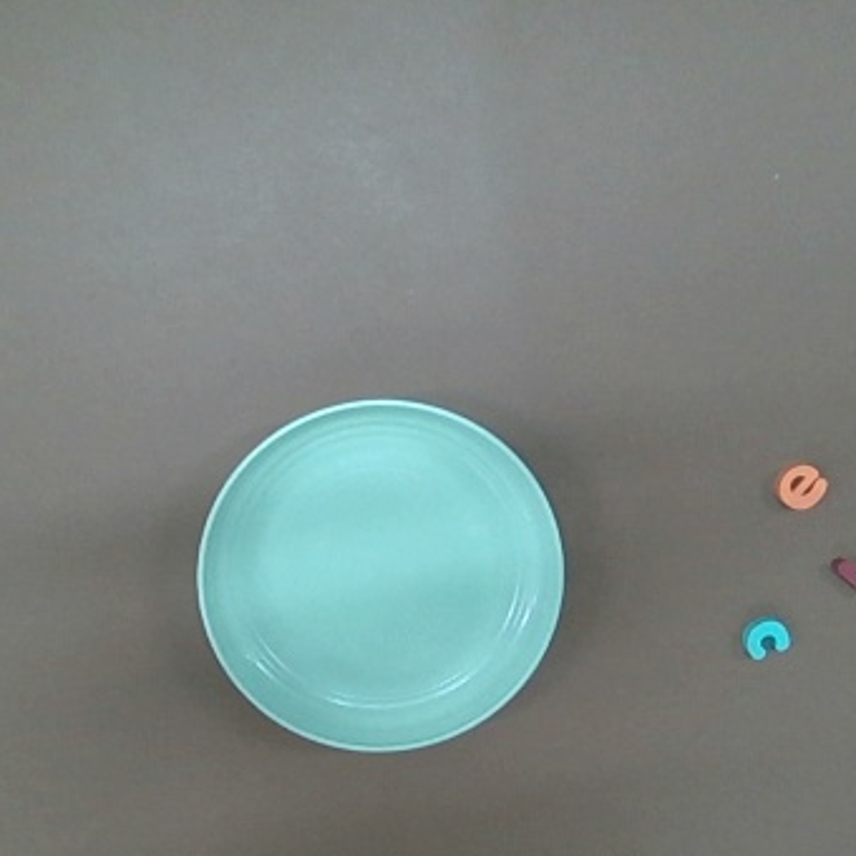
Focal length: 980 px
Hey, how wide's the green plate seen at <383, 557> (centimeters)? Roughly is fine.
About 20 cm.
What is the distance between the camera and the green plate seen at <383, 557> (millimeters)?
Approximately 547 mm.
